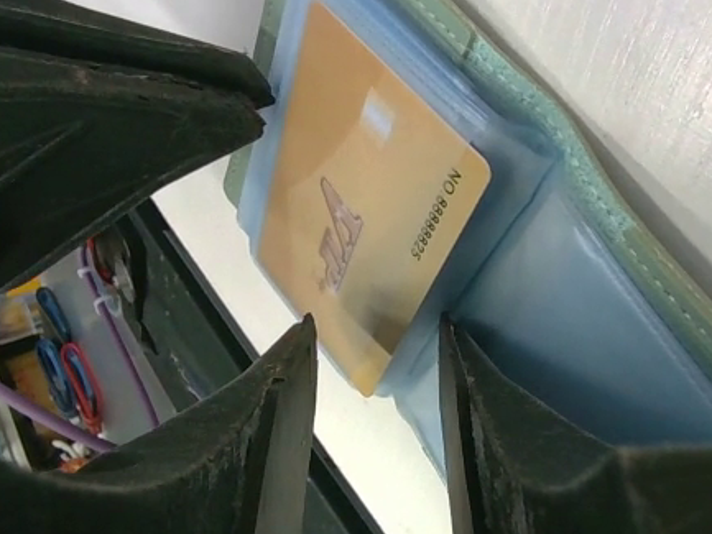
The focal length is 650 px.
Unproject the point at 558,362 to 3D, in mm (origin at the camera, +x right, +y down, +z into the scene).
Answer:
(37, 17, 116)

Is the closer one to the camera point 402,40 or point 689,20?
point 689,20

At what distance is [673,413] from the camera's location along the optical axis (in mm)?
98

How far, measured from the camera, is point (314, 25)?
0.134 meters

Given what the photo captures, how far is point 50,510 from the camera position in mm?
45

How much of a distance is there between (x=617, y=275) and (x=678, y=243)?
1.1 centimetres

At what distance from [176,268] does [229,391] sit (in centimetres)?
25.0

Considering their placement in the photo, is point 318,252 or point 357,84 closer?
point 357,84

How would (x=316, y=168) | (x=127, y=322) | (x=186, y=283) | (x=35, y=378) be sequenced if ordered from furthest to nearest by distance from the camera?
1. (x=35, y=378)
2. (x=127, y=322)
3. (x=186, y=283)
4. (x=316, y=168)

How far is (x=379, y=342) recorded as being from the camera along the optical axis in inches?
5.94

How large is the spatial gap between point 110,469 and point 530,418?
5.3 centimetres

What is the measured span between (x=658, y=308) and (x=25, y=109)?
4.81 inches

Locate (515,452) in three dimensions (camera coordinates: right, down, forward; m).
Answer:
(0.019, 0.022, 0.076)

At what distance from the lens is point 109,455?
8.1 cm

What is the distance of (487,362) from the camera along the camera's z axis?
0.116m

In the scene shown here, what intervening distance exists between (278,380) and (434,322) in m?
0.045

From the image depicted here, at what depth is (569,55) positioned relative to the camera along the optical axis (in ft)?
0.334

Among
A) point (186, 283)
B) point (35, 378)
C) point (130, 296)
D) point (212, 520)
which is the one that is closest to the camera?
point (212, 520)

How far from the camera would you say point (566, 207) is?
0.344 feet

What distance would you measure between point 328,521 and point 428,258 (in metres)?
0.185

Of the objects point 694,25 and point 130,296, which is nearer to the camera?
point 694,25

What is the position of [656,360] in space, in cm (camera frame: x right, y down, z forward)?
(4.8, 1.5, 9.9)

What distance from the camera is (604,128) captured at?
0.101m
